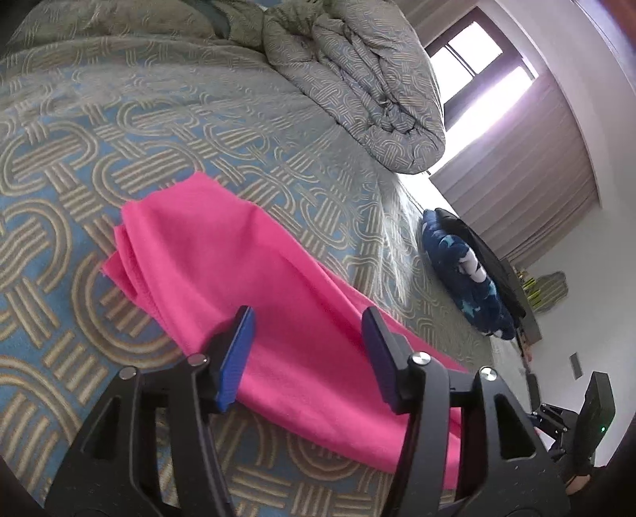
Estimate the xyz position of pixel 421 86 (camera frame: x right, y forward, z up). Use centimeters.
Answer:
(27.5, 44.0, 40.5)

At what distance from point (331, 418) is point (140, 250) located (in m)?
0.130

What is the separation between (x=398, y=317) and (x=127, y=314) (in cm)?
21.8

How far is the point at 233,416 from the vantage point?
0.086 meters

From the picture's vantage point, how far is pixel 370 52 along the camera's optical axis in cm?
45.1

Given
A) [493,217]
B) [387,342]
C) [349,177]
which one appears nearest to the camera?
[387,342]

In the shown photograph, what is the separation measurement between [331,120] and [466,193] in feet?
6.703

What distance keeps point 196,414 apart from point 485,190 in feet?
8.409

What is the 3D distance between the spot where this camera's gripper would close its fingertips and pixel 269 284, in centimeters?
2.9

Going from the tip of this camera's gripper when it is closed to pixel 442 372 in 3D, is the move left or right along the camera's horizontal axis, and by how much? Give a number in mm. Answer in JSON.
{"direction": "right", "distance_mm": 47}

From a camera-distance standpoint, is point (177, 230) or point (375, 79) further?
point (375, 79)

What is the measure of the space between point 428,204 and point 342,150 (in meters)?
0.428

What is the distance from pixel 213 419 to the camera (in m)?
0.080

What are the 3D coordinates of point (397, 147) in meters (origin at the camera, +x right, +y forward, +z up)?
(0.214, 0.519, 0.254)

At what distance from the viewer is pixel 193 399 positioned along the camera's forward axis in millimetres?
57

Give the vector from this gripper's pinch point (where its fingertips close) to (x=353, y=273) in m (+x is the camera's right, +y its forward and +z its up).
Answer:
(0.041, 0.083, 0.018)

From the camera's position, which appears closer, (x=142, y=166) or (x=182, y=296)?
(x=182, y=296)

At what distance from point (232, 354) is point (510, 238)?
2.992m

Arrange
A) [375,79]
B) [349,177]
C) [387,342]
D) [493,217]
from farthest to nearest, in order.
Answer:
[493,217]
[375,79]
[349,177]
[387,342]

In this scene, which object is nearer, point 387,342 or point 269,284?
point 387,342

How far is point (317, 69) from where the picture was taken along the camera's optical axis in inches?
19.82

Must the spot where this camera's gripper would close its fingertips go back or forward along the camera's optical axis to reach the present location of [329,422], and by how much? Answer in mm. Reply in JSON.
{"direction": "back", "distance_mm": 22}

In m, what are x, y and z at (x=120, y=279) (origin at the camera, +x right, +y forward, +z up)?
(-0.084, 0.086, -0.012)

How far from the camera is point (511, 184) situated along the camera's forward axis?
1.696 m

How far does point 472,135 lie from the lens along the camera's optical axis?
1.651 m

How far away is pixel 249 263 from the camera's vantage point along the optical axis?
0.137 m

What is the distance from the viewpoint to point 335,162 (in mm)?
348
